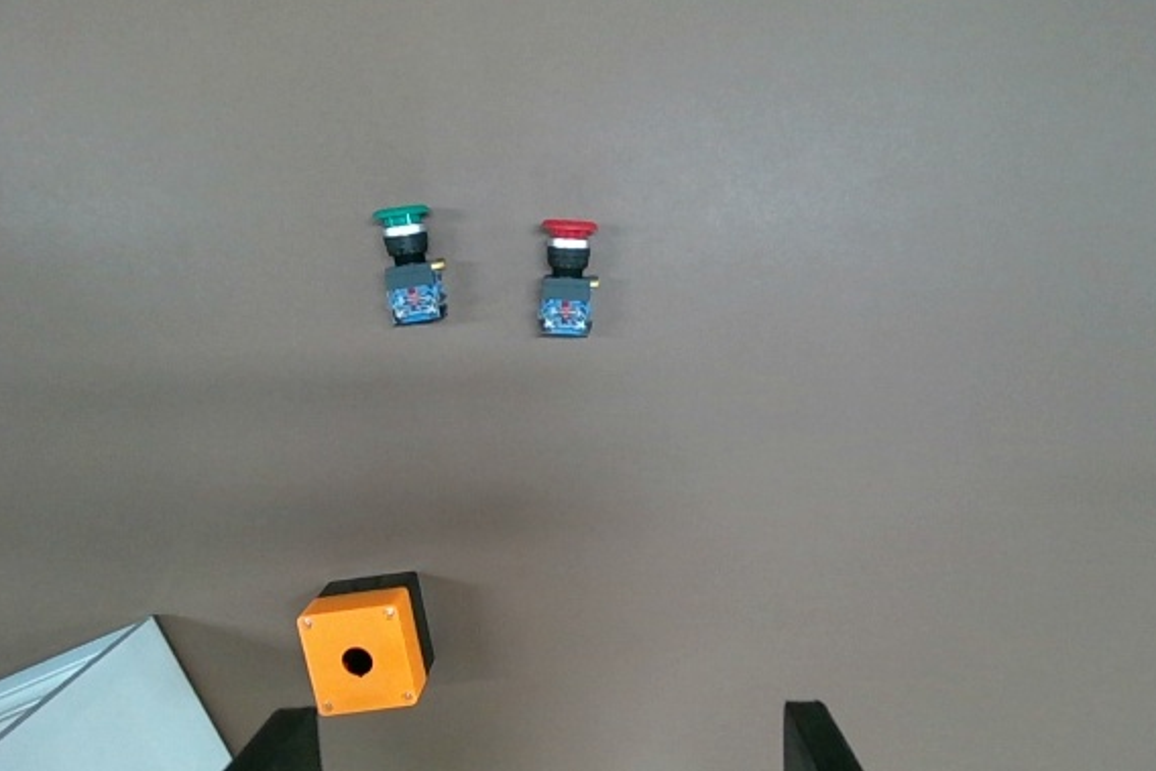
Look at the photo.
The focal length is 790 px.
How wide does the hand have to open to take the orange box at [363, 631]? No need to be exact. Write numbers in words.

Nine centimetres.

How far from the camera would you say the orange box at [363, 631] is? No need to be exact. Write numbers in words.

Fifty-five centimetres.

